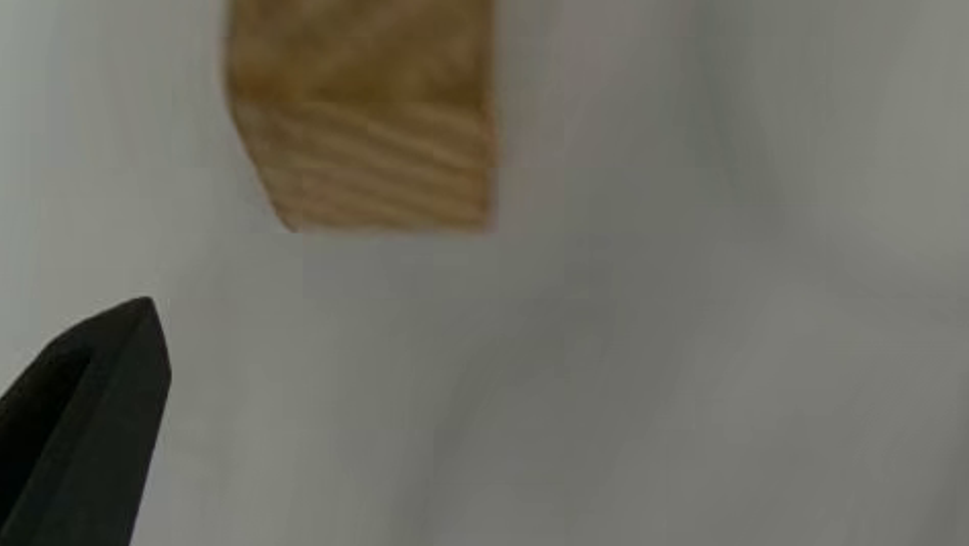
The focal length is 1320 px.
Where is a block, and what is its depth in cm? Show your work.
Pixel: (364, 1)
Edges: (225, 6), (495, 6)
Span in pixels = 495 - 225 = 270 px
Physical span ≈ 2.6 cm
Depth = focal length * physical span / span in pixels = 1320 * 2.6 / 270 = 12.7 cm
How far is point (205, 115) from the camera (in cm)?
15.3
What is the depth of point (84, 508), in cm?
10.3
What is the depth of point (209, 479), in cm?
18.0
